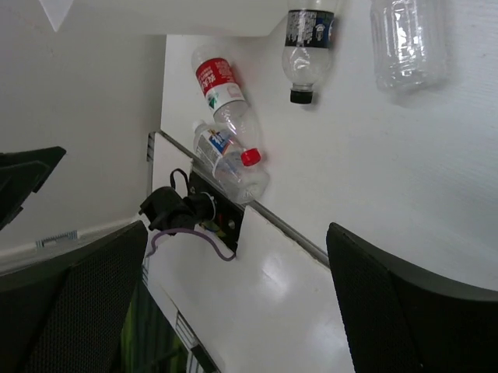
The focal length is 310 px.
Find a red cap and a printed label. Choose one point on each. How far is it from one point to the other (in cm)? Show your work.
Red cap: at (251, 157), depth ≈ 49.8 cm
Printed label: at (308, 26), depth ≈ 35.8 cm
Difference in the image plane ≈ 15.4 cm
Depth difference = 49.8 − 35.8 = 14.0 cm
Distance = √(difference in the image plane² + depth difference²) = √(15.4² + 14.0²) = 20.8 cm
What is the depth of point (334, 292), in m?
0.460
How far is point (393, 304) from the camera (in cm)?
7.9
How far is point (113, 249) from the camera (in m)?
0.112
